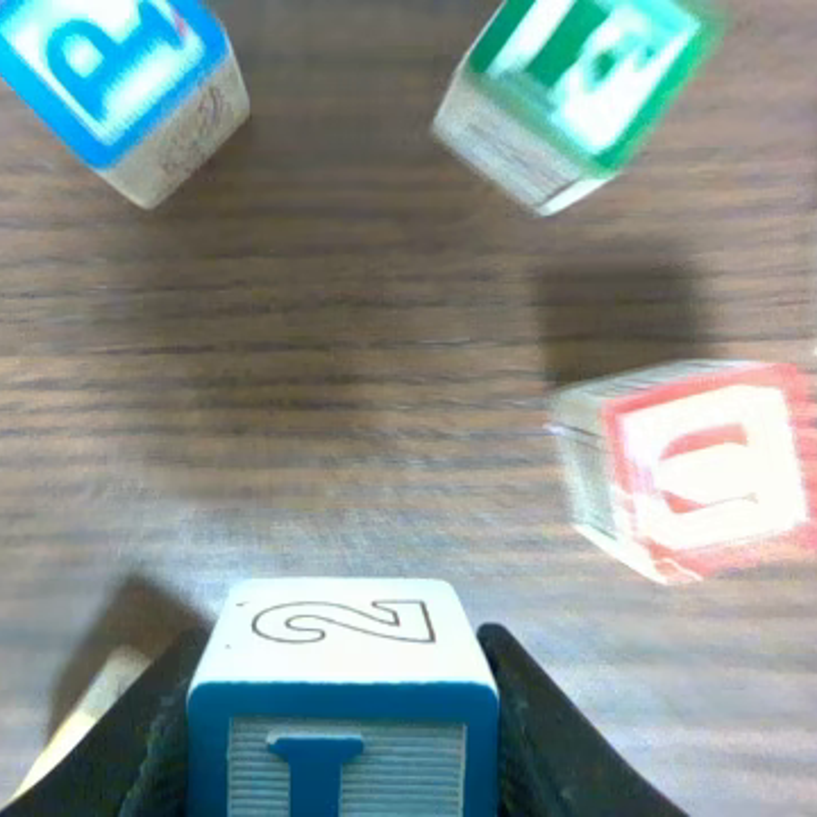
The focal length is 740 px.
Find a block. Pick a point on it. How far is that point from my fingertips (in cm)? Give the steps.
Where the fingertips would meet: pixel (322, 669), depth ≈ 9.5 cm
Block: pixel (341, 693), depth ≈ 7.3 cm
Forward = object depth - fingertip depth = 7.3 - 9.5 = -2.2 cm
Right of the fingertips ≈ 0.2 cm
Down from the fingertips ≈ -0.5 cm
Distance = √(forward² + right² + down²) = √((-2.2)² + 0.2² + (-0.5)²) = 2.3 cm
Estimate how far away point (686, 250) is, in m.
0.148
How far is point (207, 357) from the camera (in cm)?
14.9
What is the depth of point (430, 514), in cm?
15.1
